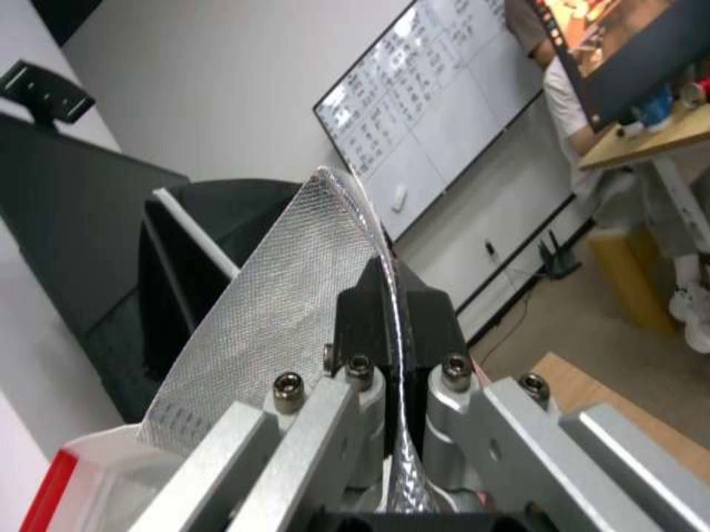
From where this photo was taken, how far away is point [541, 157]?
Estimated at 275.4 centimetres.
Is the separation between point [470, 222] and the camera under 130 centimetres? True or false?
false
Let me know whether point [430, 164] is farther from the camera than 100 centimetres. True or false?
true
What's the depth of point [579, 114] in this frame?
Estimated at 146.2 centimetres.
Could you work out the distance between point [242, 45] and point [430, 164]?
Around 148.0 centimetres.
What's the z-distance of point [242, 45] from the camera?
254.0 centimetres.
